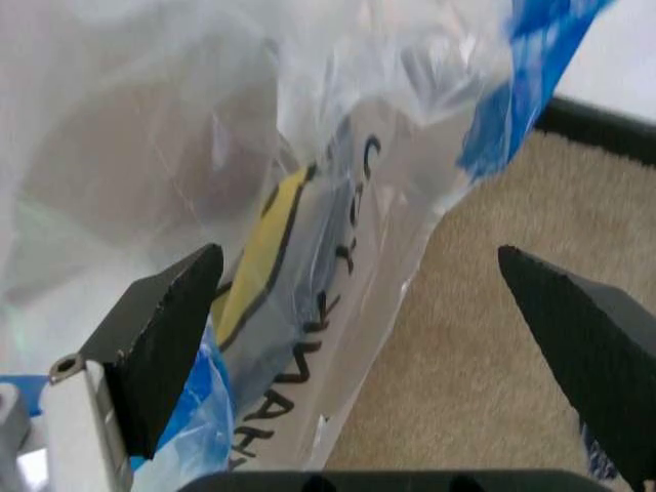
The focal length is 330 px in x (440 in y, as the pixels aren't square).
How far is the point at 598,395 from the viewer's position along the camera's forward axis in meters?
0.082

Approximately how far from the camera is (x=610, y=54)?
34.2 cm

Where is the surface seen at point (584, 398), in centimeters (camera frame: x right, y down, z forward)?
(6.8, 2.9, 8.6)

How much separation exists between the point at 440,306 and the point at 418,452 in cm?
12.9

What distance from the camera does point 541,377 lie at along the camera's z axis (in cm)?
37.7

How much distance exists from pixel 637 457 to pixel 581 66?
15.97 inches

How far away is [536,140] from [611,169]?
0.091 metres

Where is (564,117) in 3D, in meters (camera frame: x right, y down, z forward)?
(0.300, -0.125, 0.414)

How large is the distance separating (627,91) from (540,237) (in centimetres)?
14.4

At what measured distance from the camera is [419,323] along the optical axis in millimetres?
408

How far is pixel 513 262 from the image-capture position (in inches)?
4.47

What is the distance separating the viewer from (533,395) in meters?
0.374

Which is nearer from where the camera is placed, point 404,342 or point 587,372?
point 587,372

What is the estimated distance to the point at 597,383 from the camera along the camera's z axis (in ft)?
0.269

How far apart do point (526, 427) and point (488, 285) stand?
125 millimetres

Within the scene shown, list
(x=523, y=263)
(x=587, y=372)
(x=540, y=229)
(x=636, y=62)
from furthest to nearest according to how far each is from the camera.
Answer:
1. (x=540, y=229)
2. (x=636, y=62)
3. (x=523, y=263)
4. (x=587, y=372)

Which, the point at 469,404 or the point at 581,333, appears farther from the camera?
the point at 469,404

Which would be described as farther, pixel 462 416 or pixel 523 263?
pixel 462 416

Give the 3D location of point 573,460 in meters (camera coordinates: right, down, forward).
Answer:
(0.268, 0.171, 0.356)

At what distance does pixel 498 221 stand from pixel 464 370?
0.149 meters

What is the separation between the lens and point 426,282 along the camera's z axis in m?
0.418

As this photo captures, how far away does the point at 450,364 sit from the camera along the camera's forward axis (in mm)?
393

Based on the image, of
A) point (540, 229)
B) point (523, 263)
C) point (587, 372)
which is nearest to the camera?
point (587, 372)
